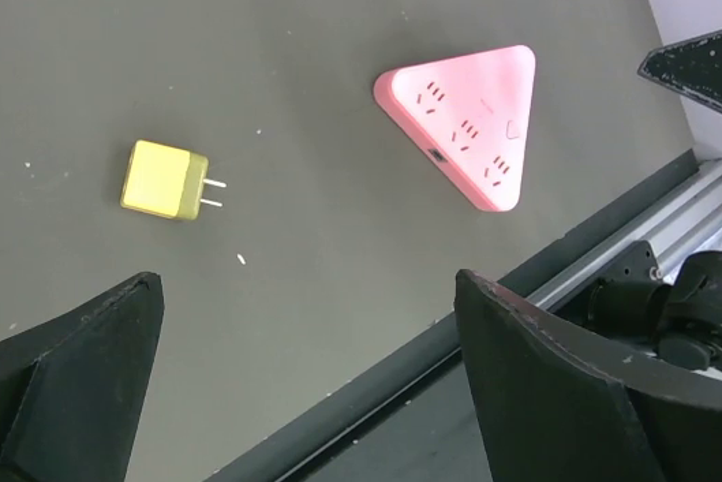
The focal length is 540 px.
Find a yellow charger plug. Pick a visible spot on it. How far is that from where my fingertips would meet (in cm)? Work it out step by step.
Where the fingertips would meet: at (306, 284), depth: about 14.9 cm
Yellow charger plug: at (167, 180), depth: about 31.8 cm
Ahead = object depth - fingertip depth = 31.8 - 14.9 = 16.9 cm
Right of the fingertips: about -8.2 cm
Down from the fingertips: about -4.0 cm
Total distance = sqrt(ahead^2 + right^2 + down^2) = sqrt(16.9^2 + (-8.2)^2 + (-4.0)^2) = 19.2 cm
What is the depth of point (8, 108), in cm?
30.8
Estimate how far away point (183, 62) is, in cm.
35.5
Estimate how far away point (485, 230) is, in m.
0.46
